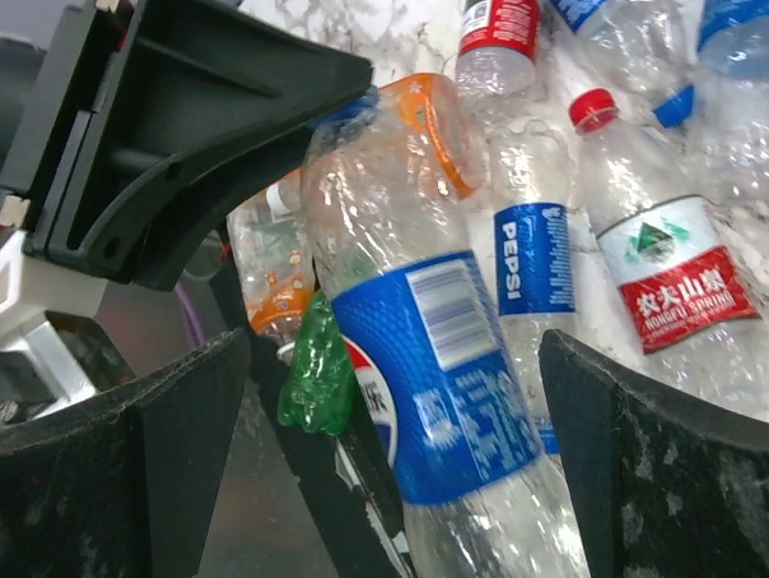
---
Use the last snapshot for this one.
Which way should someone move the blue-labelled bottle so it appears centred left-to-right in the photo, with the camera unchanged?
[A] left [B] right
[A] left
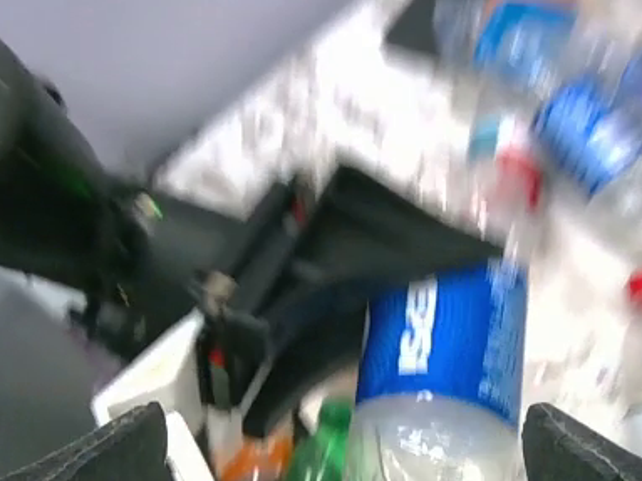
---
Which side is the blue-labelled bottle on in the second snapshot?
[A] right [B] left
[A] right
